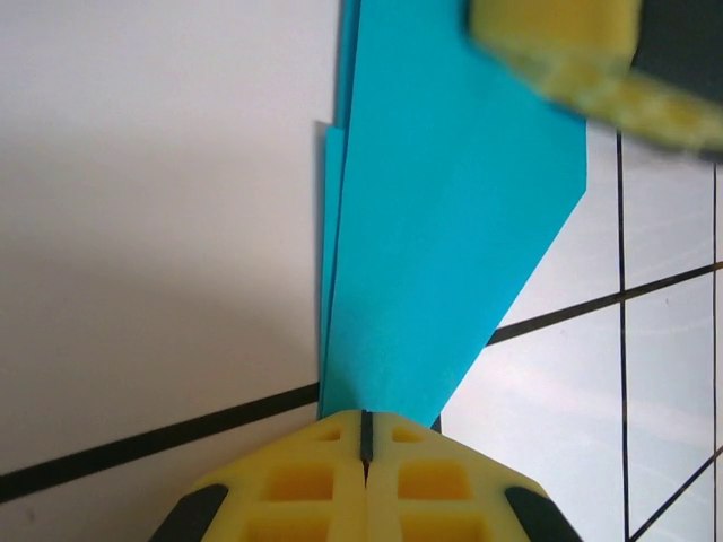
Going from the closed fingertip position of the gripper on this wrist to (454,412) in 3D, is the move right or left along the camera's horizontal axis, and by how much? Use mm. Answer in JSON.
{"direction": "right", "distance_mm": 23}

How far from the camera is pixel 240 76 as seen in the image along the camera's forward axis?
0.08m

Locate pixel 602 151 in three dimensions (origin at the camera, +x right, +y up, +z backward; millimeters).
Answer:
(85, 42, -154)

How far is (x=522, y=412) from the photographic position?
0.13m

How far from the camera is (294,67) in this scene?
0.09 metres

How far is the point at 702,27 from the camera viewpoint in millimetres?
81

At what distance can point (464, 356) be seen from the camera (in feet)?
0.37

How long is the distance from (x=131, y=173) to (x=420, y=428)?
2.60 inches

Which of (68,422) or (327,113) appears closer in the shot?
(68,422)

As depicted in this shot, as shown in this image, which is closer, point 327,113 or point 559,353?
point 327,113

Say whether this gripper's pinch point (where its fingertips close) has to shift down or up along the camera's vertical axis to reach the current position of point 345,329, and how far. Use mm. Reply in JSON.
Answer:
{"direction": "up", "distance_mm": 23}

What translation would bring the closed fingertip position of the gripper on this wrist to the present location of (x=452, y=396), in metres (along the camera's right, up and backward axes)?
(0.022, 0.003, -0.021)

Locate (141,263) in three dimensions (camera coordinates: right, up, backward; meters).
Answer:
(-0.035, 0.002, -0.071)

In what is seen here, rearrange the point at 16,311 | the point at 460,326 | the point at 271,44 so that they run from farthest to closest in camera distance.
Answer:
the point at 460,326 → the point at 271,44 → the point at 16,311

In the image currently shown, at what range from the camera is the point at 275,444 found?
7.7 cm

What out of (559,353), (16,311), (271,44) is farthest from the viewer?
(559,353)

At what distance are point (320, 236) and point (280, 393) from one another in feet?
0.10

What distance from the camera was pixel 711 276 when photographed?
0.723ft

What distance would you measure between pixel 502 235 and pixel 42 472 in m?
0.11

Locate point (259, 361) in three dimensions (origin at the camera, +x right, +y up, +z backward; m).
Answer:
(-0.019, -0.017, -0.084)

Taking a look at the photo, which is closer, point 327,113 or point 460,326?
point 327,113

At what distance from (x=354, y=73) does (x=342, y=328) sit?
5.3 centimetres

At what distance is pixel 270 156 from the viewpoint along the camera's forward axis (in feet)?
0.27

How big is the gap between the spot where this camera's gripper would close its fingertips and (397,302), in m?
0.03

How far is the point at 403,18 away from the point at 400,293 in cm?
6.1

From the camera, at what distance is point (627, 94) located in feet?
0.32

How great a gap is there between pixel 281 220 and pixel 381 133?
3.1 cm
